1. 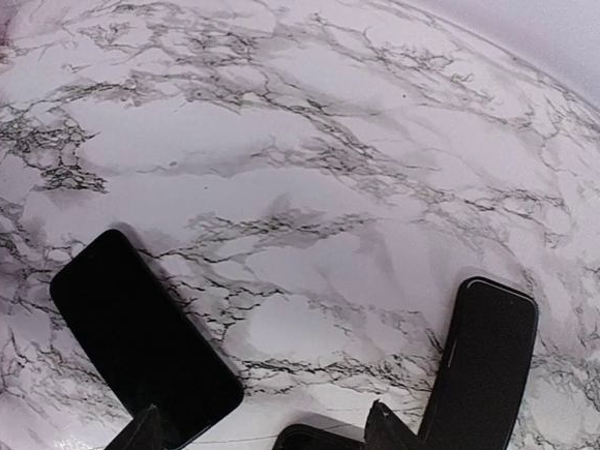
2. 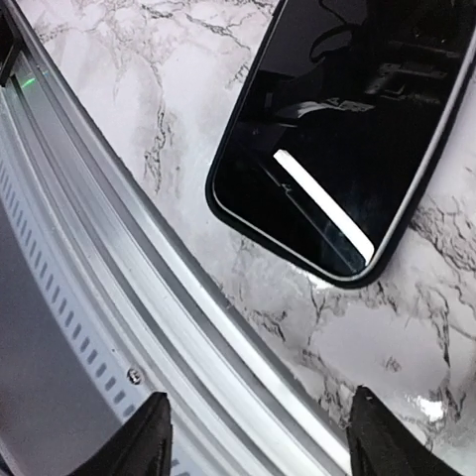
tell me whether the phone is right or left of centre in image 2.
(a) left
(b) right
b
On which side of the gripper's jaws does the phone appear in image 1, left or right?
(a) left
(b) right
a
